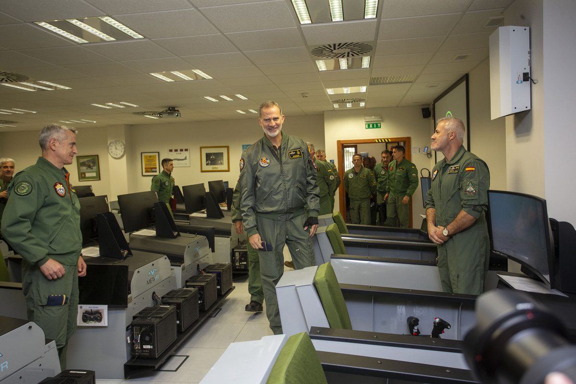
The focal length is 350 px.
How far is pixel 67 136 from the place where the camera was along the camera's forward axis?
216 cm

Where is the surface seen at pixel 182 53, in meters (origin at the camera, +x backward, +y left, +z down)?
(-3.97, 1.19, -1.56)

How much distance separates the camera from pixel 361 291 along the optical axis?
5.72 ft

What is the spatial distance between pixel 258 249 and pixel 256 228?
155 millimetres

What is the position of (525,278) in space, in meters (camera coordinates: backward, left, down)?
(-1.81, -1.22, 0.44)

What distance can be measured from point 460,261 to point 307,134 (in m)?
7.38

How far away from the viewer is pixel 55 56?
3947 millimetres

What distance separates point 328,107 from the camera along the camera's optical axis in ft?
26.1

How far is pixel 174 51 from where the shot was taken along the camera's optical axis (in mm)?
3893

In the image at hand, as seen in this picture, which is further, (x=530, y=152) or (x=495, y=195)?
(x=530, y=152)

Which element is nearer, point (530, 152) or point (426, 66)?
point (530, 152)

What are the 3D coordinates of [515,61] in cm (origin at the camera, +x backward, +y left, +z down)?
(-250, -161, -92)

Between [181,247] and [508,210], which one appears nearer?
[508,210]

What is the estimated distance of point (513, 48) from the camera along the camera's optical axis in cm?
248

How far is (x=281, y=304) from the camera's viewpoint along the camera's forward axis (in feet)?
4.67

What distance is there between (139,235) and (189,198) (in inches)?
57.1

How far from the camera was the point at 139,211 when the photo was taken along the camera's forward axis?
3223 millimetres

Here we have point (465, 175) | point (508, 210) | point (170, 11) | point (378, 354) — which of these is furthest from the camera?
point (170, 11)

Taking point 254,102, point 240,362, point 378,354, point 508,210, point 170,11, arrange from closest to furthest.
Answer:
point 240,362 → point 378,354 → point 508,210 → point 170,11 → point 254,102

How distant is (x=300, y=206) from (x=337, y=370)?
5.06 ft

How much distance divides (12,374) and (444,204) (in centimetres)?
241

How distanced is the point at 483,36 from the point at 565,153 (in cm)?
201

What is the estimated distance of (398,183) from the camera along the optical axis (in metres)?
6.25
